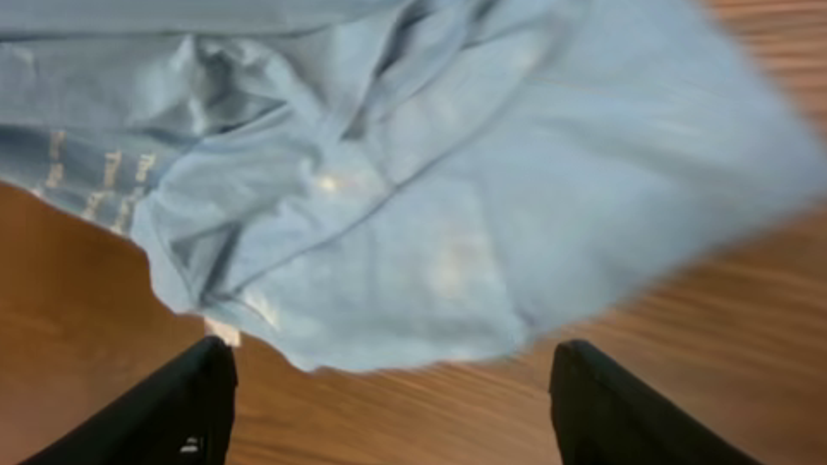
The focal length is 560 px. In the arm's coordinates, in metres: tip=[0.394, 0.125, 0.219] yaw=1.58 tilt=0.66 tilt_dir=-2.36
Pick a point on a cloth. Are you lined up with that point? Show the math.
Cloth: at (409, 150)
Where the gripper would land if lowered straight down: (595, 240)
Error right in the picture: about -0.112 m
Error up in the picture: about 0.050 m
Picture right, in the arm's axes = (cos(yaw), sin(yaw)) = (cos(1.58), sin(1.58)) = (-0.009, 1.000)
Picture up, in the arm's axes = (-sin(yaw), cos(yaw)) = (-1.000, -0.009)
Move = error right * picture right + error up * picture up = -0.112 * (-0.009, 1.000) + 0.050 * (-1.000, -0.009) = (-0.049, -0.112) m
Target = tip + move = (0.394, 0.125) + (-0.049, -0.112) = (0.345, 0.013) m
Length of the move = sqrt((-0.049)^2 + (-0.112)^2) = 0.122 m
Lined up (within 0.02 m)? 0.122 >= 0.02, so no
